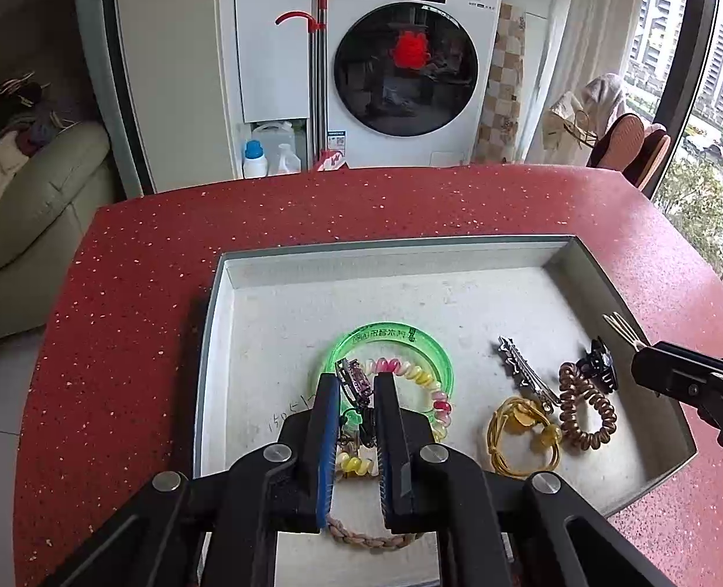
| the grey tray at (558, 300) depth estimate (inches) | 10.6 |
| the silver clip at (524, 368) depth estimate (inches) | 8.5 |
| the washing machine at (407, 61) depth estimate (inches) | 39.5 |
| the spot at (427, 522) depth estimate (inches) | 2.6 |
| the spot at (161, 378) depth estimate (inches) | 8.3 |
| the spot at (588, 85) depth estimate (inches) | 30.8 |
